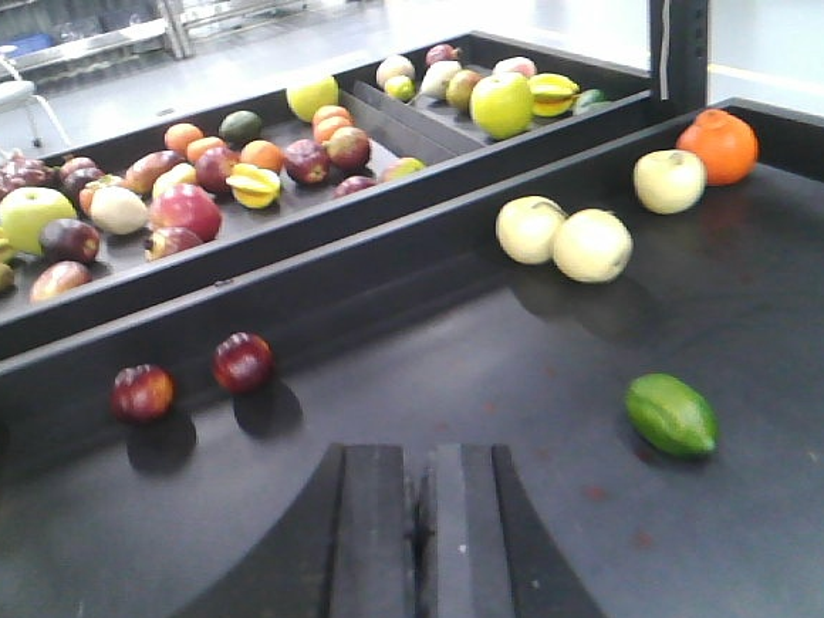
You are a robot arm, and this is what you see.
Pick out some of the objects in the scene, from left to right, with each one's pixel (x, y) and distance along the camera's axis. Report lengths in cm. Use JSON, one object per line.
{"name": "red apple", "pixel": [144, 392], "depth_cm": 71.6}
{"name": "red apple", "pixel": [162, 242], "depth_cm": 95.9}
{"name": "orange fruit", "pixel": [178, 138], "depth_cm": 142.4}
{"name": "red apple", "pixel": [189, 206], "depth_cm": 104.3}
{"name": "orange fruit", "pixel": [196, 148], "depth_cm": 135.3}
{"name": "red apple", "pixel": [215, 165], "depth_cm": 121.9}
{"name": "red apple", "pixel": [243, 361], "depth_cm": 72.8}
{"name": "orange fruit", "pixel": [264, 154], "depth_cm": 122.7}
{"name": "green apple", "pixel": [304, 100], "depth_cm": 148.5}
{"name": "red apple", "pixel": [306, 161], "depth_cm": 119.6}
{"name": "orange fruit", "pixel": [324, 128], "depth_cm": 127.4}
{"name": "orange fruit", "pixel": [326, 111], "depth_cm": 133.2}
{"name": "red apple", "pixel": [348, 148], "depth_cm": 120.3}
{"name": "red apple", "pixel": [353, 183], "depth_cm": 100.9}
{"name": "green apple", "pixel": [502, 103], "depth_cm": 117.8}
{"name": "orange fruit", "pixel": [728, 147], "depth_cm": 89.7}

